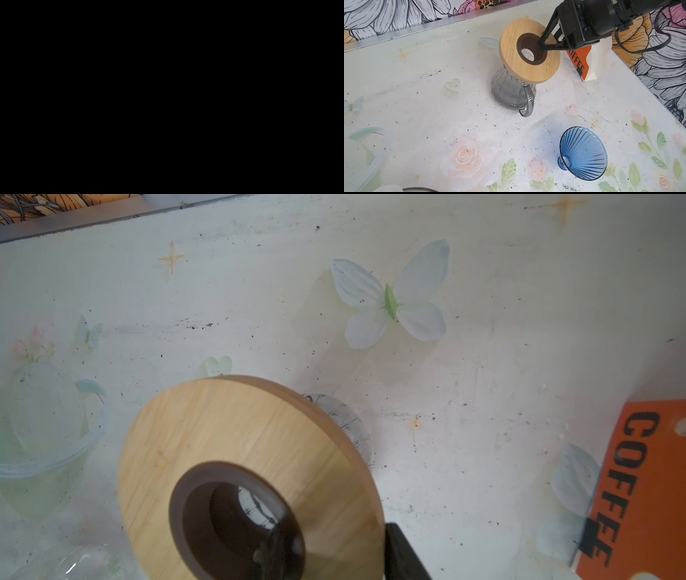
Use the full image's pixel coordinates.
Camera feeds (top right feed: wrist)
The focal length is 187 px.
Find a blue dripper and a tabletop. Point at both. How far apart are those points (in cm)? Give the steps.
Blue dripper: at (582, 154), depth ≈ 38.2 cm
Tabletop: at (427, 98), depth ≈ 40.5 cm
Gap in the image plane ≈ 34.5 cm
Depth gap = 40.5 - 38.2 = 2.3 cm
Straight-line distance = sqrt(gap in the image plane^2 + depth gap^2) = sqrt(34.5^2 + 2.3^2) = 34.6 cm
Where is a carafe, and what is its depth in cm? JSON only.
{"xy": [507, 91], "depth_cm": 39.1}
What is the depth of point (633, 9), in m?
0.238
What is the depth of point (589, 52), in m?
0.476
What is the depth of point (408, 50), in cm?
44.6
